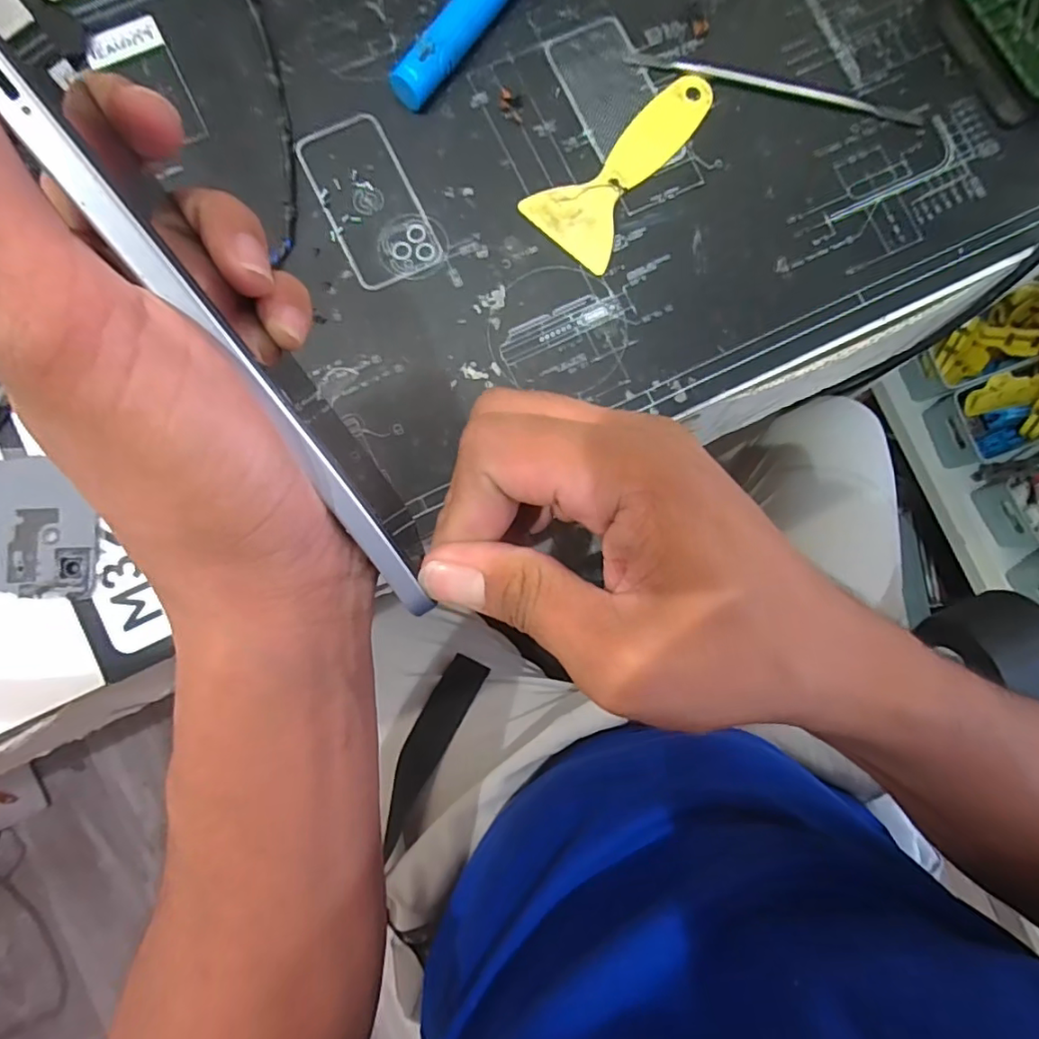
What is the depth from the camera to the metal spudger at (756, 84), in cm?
31.2
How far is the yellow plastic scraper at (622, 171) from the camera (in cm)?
30.3
